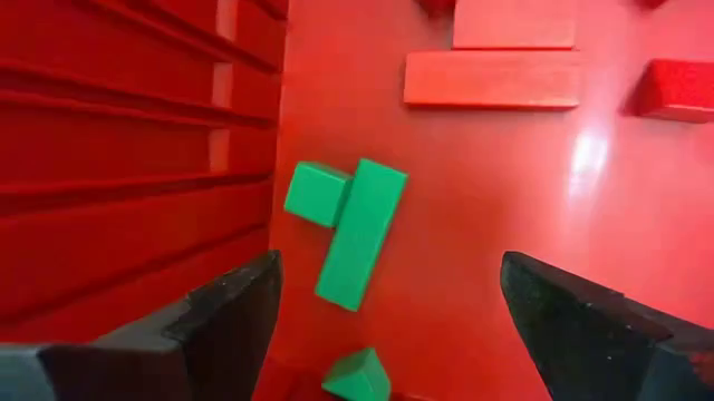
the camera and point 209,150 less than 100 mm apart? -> no
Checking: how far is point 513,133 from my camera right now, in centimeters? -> 20.9 cm
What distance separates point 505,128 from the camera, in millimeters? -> 210 mm
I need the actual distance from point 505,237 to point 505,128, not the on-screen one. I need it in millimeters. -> 65 mm
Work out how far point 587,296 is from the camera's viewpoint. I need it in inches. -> 2.9 in
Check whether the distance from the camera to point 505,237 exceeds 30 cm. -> no
